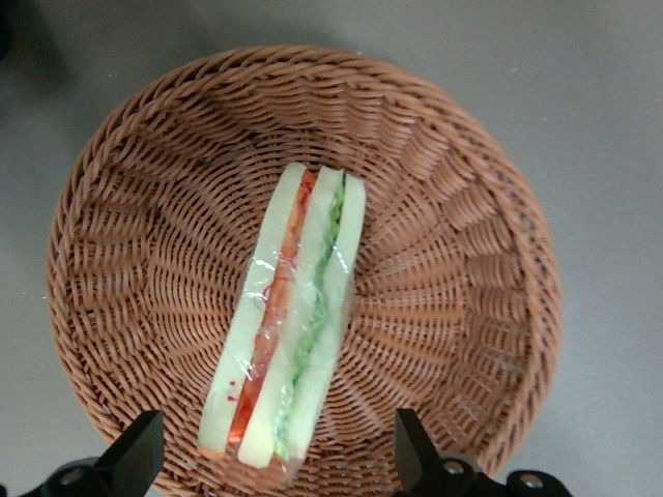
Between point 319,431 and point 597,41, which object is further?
point 319,431

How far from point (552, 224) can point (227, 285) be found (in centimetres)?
20.8

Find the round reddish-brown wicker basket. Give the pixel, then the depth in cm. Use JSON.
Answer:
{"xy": [455, 238], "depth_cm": 23.4}

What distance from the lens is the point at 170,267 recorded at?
25.8 centimetres

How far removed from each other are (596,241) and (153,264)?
0.278m

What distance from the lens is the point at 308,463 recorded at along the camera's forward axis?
274mm

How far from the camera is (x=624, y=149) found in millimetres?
232

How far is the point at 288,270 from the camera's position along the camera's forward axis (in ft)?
0.640

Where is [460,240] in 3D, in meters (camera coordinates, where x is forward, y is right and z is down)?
(0.232, 0.073, -0.008)

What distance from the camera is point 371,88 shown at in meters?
0.192

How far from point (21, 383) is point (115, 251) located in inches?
6.28

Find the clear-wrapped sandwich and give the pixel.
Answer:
(294, 320)

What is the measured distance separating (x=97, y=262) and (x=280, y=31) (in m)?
0.176

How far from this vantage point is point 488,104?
235 mm

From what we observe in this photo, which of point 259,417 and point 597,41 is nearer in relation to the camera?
point 259,417

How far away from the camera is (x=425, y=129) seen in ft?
0.652

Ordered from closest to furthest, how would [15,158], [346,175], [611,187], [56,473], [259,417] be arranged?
1. [56,473]
2. [259,417]
3. [346,175]
4. [611,187]
5. [15,158]

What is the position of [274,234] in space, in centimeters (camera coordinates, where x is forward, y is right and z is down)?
(19.9, -3.0, -1.0)

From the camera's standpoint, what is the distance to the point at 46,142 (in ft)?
0.870
